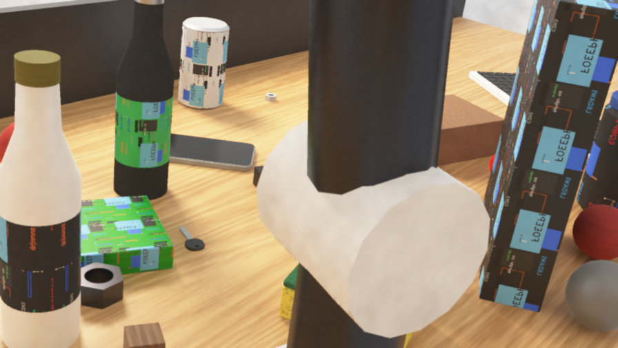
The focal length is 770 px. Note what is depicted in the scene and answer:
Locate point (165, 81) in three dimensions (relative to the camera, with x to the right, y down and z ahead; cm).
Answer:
(-15.0, -9.7, 79.8)

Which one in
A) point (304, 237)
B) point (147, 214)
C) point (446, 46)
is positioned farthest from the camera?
point (147, 214)

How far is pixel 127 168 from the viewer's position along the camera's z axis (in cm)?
82.9

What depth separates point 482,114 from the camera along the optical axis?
1.095 meters

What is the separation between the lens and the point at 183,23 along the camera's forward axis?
108.4cm

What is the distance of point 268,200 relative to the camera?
490 millimetres

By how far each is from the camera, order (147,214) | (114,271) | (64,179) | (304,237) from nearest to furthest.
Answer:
(304,237) → (64,179) → (114,271) → (147,214)

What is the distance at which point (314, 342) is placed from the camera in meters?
0.490

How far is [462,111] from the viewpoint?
1.097 metres

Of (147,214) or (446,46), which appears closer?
(446,46)

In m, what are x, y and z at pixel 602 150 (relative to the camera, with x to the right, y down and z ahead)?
(0.358, -0.028, 0.935)

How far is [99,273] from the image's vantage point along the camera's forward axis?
0.681 meters

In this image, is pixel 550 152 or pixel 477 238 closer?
pixel 477 238

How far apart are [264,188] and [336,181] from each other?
0.073 m

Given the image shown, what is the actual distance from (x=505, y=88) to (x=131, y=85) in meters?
0.788

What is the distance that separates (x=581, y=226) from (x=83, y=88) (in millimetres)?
687

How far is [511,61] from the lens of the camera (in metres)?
1.617

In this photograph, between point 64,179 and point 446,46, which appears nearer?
point 446,46

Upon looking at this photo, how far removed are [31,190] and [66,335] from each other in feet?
0.435

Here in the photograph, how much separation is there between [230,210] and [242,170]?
10.3cm

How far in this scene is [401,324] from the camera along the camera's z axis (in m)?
0.460

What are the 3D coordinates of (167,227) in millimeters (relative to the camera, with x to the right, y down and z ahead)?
(-147, 56, 799)

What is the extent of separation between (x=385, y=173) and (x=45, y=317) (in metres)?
0.308
